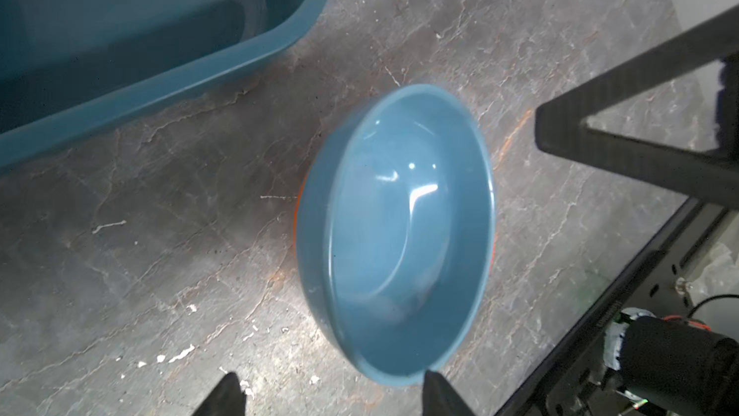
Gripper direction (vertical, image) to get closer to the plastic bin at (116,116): up.
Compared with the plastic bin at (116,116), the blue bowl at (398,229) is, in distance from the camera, farther.
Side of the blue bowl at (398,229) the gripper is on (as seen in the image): left
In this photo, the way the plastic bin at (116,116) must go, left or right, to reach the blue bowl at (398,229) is right.
